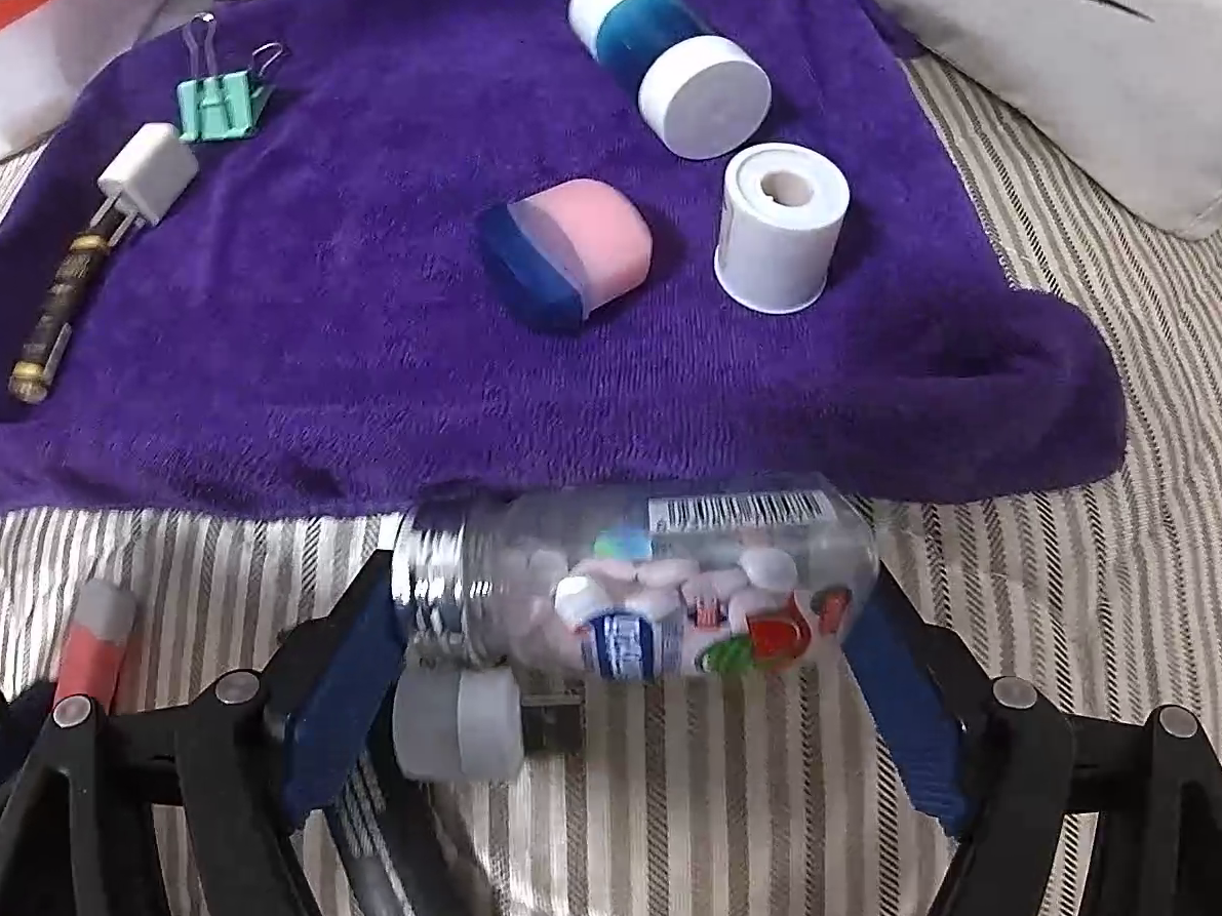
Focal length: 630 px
the white tape roll at [787, 197] breadth (centimetres): 2.6
